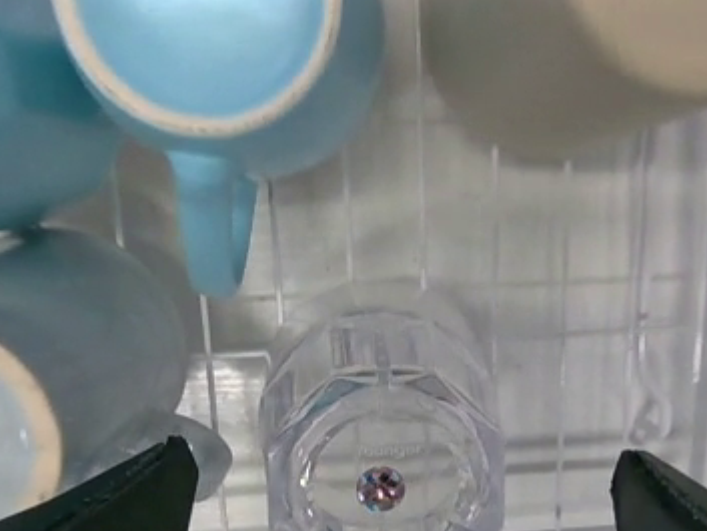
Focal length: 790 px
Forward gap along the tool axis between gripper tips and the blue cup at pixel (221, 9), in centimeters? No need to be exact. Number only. 7
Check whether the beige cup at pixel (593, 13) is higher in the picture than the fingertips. yep
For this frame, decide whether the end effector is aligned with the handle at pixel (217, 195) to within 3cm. nope
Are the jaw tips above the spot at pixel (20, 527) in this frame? yep
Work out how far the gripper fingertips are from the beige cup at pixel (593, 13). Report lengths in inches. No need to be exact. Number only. 4
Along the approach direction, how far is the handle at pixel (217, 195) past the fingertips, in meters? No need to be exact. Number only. 0.07
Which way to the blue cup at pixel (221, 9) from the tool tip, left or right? left
